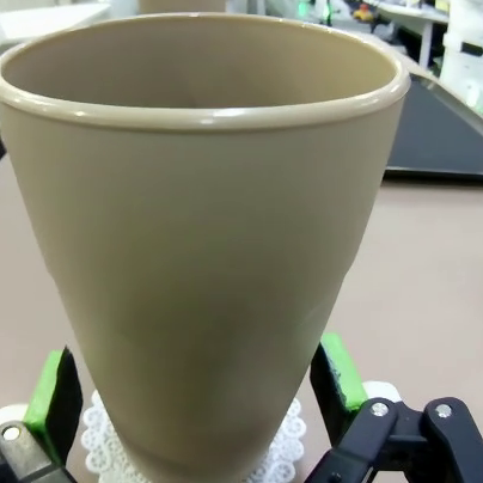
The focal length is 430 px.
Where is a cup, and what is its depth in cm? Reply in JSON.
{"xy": [200, 154], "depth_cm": 5.8}
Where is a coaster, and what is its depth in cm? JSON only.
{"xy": [107, 459], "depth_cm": 15.9}
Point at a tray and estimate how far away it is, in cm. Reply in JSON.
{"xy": [445, 141], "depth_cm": 41.6}
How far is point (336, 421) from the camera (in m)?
0.103
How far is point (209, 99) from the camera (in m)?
0.123
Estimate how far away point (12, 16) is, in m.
1.286
